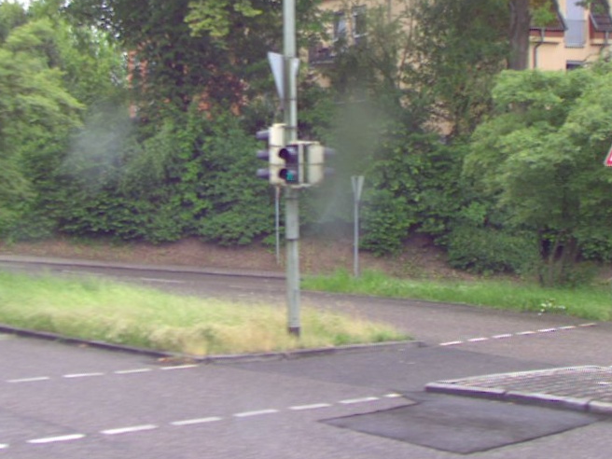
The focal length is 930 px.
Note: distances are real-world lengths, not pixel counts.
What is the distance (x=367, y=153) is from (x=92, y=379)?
2294 cm

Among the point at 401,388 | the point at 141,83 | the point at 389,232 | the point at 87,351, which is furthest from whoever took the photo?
the point at 141,83

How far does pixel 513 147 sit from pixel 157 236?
1394cm

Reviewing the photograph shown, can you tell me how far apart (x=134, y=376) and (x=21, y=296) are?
5.68 m

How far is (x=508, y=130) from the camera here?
71.4 feet

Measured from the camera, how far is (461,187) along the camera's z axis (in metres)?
32.0

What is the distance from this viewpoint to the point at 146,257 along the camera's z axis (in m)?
31.2

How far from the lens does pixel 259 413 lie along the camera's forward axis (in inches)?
322

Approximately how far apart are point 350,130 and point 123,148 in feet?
27.0

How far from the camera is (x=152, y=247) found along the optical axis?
104ft

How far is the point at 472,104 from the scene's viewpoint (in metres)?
36.1

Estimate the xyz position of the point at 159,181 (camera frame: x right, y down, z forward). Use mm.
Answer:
(-5124, -1589, 31663)

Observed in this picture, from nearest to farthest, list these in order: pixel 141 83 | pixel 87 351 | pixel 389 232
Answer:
1. pixel 87 351
2. pixel 389 232
3. pixel 141 83

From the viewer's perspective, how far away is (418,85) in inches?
1473

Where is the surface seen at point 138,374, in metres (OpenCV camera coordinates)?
(-1.88, 1.56, 10.14)

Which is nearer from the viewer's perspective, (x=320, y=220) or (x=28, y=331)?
(x=28, y=331)

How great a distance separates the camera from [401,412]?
8511 millimetres

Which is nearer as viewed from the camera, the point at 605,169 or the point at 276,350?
the point at 276,350

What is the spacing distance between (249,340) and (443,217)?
19.8 m

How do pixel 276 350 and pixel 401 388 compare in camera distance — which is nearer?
pixel 401 388

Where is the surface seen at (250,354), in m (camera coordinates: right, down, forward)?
(-0.76, 1.60, 12.27)

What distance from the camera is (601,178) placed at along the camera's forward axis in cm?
2048

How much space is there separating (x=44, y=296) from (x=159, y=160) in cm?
1600
